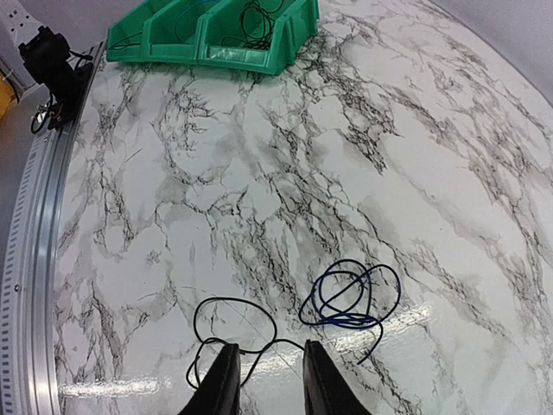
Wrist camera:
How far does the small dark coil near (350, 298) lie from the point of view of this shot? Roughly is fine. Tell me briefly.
The depth of the small dark coil near (350, 298) is 0.23 m.
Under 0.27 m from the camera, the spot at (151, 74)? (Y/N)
N.
